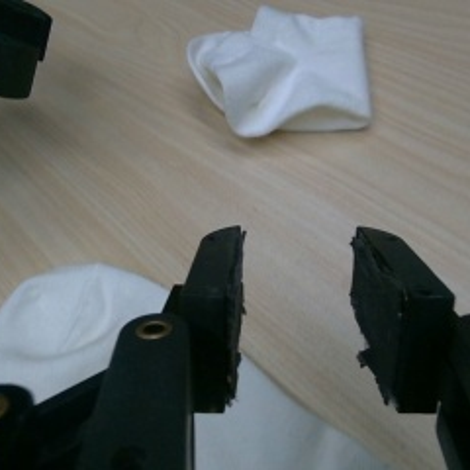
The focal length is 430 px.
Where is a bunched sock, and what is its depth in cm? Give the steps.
Location: (288, 67)
Opposite edges: (196, 77), (364, 64)
Span in pixels = √((364 − 196)² + (77 − 64)²) = 169 px
Physical span ≈ 8.6 cm
Depth = focal length × physical span ÷ span in pixels = 430 × 8.6 ÷ 169 = 21.9 cm
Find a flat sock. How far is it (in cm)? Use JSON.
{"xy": [73, 314], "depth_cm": 16.8}
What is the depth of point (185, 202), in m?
0.199
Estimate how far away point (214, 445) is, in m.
0.142
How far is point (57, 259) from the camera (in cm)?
19.0
